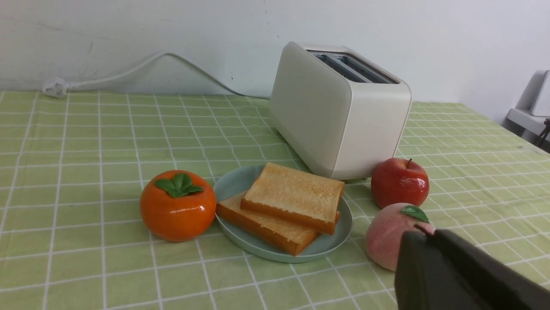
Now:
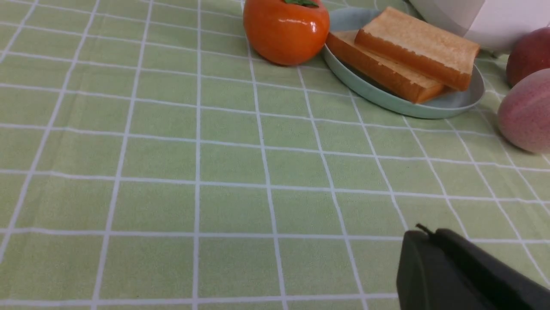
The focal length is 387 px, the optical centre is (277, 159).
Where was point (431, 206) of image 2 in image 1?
out of view
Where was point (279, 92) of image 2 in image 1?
[179, 271]
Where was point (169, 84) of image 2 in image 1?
[75, 293]
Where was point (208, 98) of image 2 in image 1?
[113, 297]
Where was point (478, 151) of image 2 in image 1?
[354, 283]
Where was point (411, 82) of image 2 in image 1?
[288, 240]
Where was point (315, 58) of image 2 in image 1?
[209, 227]
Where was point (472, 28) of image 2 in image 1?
[335, 169]
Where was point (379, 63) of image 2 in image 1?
[261, 226]
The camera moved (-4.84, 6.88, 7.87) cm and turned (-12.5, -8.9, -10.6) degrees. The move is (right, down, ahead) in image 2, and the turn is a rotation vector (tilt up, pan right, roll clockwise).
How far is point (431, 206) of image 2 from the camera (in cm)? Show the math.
Match in image 1: out of view, so can't triangulate
Estimated depth ~ 28.7 cm
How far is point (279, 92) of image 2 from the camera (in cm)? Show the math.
Match in image 1: (179, 271)
Lens distortion: small
Corrected for the turn = (179, 271) rotated by (12.5, 8.9, 10.6) degrees = (233, 169)
Parallax in y = 169 - 92 = 77 px
Pixels from centre = 169 - 159 = 10 px
Depth = (focal length * move down - pixels from centre * move ahead) / parallax = (387 * 6.88 - 10 * 7.87) / 77 = (2662.56 - 78.7) / 77 = 2583.86 / 77 = 33.6 cm
